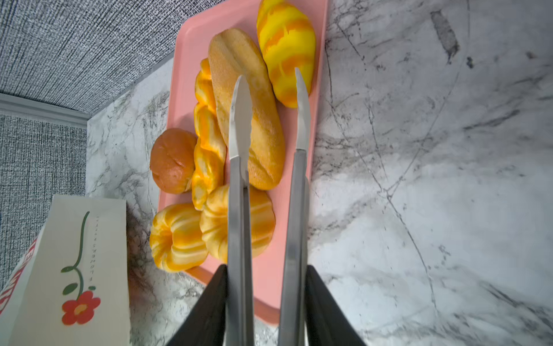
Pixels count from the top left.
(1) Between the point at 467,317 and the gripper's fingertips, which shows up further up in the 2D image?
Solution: the gripper's fingertips
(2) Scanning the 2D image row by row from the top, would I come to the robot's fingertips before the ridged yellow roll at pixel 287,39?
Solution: no
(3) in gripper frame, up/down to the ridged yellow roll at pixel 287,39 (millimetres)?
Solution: up by 107 millimetres
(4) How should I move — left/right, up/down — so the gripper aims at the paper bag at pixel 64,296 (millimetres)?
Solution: left by 275 millimetres and down by 178 millimetres
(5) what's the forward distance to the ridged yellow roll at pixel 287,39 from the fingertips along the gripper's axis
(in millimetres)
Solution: 163 millimetres
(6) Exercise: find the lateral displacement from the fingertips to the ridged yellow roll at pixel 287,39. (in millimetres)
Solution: right by 21 millimetres
